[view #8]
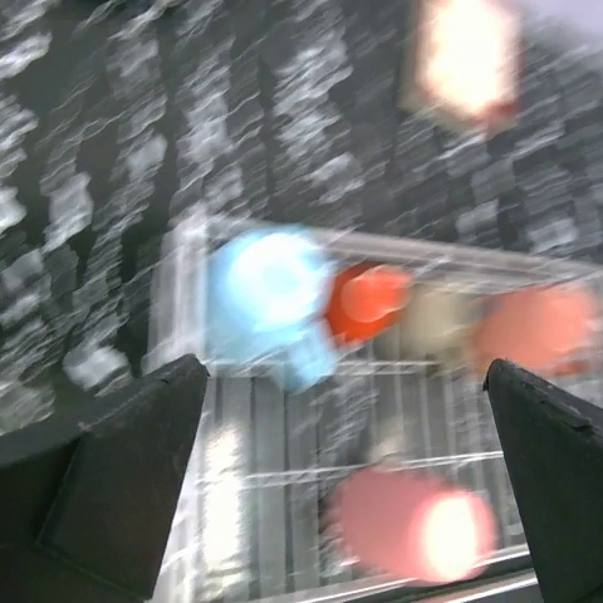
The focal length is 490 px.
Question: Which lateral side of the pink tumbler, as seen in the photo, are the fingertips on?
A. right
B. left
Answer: B

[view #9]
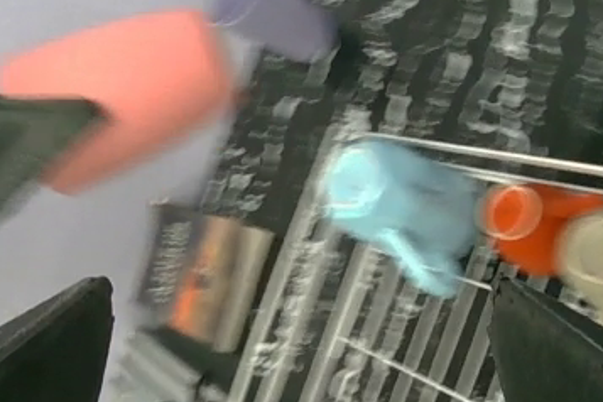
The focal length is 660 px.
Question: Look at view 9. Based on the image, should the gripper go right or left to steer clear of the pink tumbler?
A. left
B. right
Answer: B

